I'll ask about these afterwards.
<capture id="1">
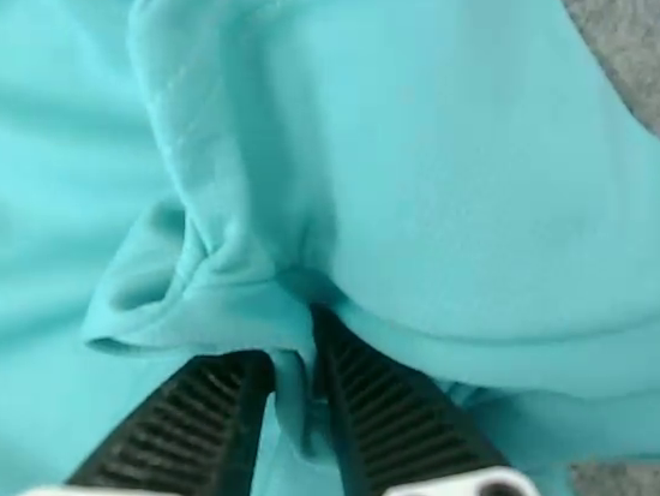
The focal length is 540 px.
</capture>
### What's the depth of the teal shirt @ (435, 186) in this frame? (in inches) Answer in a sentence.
That's 5 inches.

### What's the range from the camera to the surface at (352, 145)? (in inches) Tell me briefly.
Approximately 5 inches.

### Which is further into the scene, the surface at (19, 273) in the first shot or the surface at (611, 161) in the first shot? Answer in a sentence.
That would be the surface at (19, 273) in the first shot.

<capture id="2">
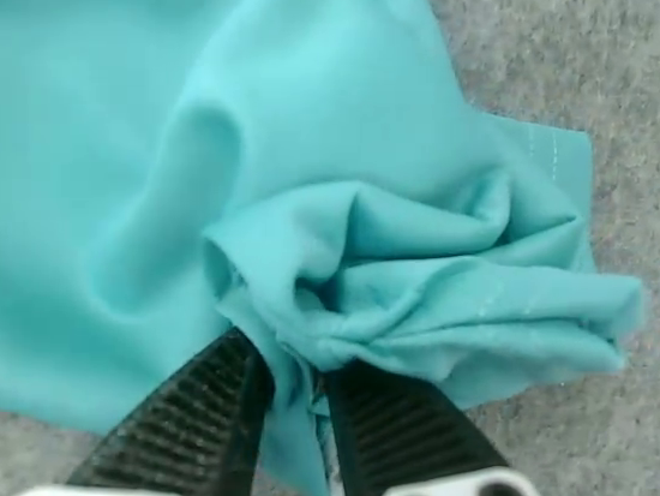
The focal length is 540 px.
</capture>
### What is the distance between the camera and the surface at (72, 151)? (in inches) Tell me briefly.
About 5 inches.

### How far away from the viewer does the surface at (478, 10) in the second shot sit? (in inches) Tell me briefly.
Close to 5 inches.

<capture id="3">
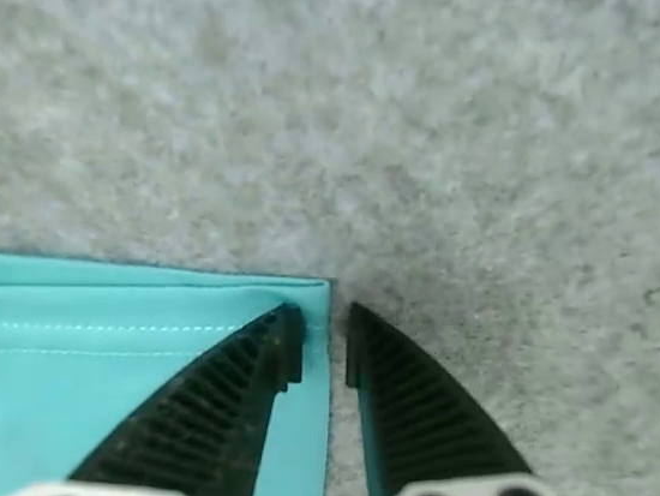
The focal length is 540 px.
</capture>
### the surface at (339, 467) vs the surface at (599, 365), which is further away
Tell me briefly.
The surface at (339, 467).

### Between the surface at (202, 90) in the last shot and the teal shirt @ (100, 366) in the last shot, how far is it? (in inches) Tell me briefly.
Approximately 3 inches.

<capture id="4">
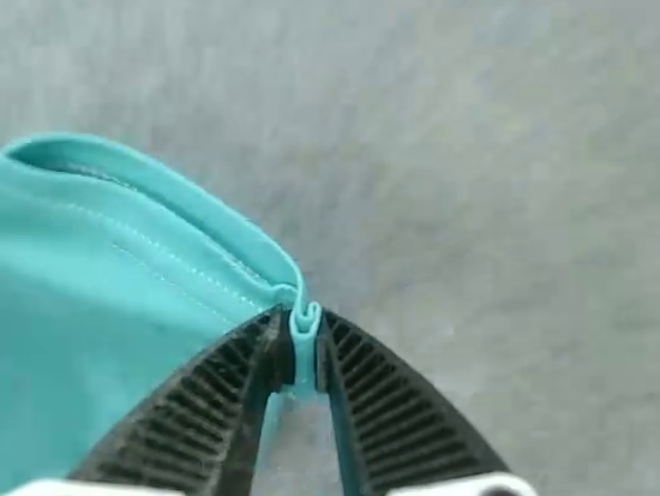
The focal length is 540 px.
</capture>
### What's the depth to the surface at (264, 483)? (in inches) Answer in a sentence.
That's 11 inches.

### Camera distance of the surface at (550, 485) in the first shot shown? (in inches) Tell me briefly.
Around 5 inches.

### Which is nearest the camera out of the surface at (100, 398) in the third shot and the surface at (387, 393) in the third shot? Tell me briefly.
the surface at (387, 393) in the third shot

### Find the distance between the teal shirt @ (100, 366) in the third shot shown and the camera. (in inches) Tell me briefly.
Maybe 5 inches.

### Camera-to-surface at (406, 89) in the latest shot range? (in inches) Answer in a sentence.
The surface at (406, 89) in the latest shot sits about 11 inches away.

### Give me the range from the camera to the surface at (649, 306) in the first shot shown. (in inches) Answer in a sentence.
It's 4 inches away.

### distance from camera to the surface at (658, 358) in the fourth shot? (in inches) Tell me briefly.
Estimated at 12 inches.

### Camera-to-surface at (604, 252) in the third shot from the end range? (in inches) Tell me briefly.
Estimated at 6 inches.

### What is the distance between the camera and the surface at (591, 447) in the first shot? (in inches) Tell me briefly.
5 inches or so.

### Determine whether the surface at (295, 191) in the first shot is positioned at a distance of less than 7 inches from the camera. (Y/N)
Y.

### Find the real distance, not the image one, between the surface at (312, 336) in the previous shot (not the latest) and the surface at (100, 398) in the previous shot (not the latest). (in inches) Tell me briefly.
About 2 inches apart.

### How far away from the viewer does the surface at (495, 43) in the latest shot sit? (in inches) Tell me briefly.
About 11 inches.

